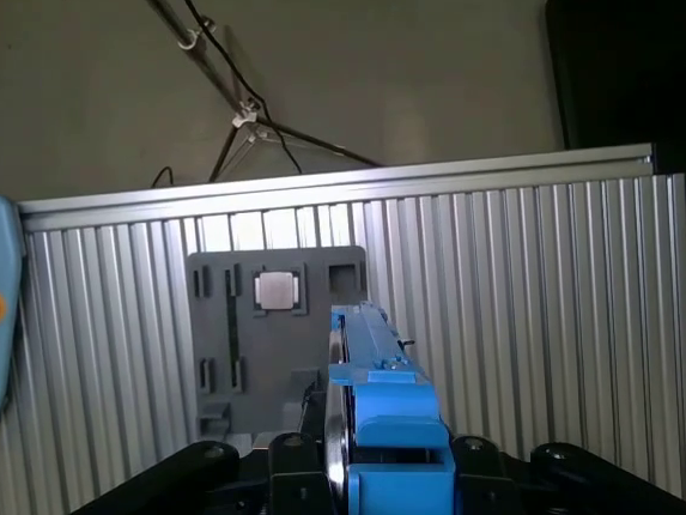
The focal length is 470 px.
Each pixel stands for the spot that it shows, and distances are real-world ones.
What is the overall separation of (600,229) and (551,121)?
2.962 feet

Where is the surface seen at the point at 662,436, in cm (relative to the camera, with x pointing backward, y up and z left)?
(-57.5, -21.9, -39.1)

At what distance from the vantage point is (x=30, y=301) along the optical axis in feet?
1.780

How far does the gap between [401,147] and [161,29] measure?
29.76 inches

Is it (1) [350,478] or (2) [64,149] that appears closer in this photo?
(1) [350,478]

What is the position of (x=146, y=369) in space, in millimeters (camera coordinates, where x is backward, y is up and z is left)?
(-550, -134, 235)

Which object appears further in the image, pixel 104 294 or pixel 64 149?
pixel 64 149

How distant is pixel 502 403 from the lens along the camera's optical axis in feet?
1.854

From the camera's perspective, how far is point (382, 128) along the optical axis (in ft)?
4.344

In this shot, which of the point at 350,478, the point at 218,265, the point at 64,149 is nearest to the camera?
the point at 350,478

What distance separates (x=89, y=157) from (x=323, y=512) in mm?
1459

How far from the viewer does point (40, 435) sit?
0.550m

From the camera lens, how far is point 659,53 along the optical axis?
1254 mm

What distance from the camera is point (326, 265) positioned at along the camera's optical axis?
52.5 centimetres

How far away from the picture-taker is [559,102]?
1.310 m

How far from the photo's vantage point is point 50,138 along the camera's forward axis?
1304 mm

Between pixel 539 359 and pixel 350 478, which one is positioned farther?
pixel 539 359

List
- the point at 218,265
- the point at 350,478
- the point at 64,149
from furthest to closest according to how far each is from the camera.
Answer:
1. the point at 64,149
2. the point at 218,265
3. the point at 350,478

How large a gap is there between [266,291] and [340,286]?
8.5 centimetres

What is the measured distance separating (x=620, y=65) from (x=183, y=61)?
3.894 feet

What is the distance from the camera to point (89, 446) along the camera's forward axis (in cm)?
55.1

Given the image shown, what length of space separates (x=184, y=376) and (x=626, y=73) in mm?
1331

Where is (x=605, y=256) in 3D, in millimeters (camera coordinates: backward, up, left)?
(-564, 1, -313)
